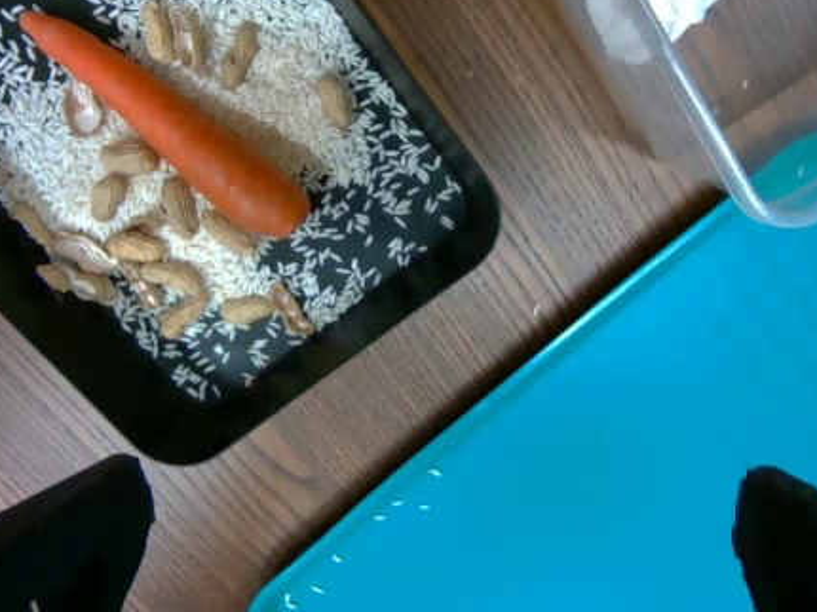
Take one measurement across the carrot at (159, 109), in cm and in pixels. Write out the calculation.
Physical size ~ 12.4 cm
Edges: (60, 20), (293, 229)
Apparent size = sqrt((293 - 60)**2 + (229 - 20)**2) = 313 px
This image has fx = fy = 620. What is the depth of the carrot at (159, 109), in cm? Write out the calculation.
Depth = focal length * physical size / apparent size = 620 * 12.4 / 313 = 24.6 cm
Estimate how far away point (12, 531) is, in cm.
6.7
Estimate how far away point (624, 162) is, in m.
0.28
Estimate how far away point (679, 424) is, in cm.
31.5
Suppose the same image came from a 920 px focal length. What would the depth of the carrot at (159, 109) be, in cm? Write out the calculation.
Depth = focal length * physical size / apparent size = 920 * 12.4 / 313 = 36.4 cm
